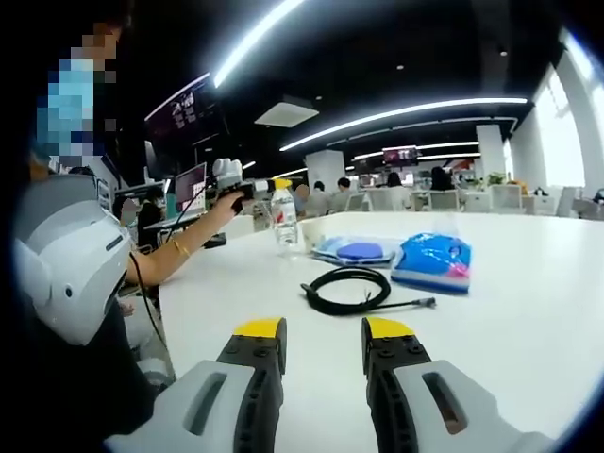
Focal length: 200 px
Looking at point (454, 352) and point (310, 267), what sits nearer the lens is point (454, 352).
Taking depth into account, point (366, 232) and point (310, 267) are 33.6 centimeters apart.
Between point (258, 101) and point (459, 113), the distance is 489.0 centimeters.
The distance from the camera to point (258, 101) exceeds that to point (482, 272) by 290.9 centimeters.
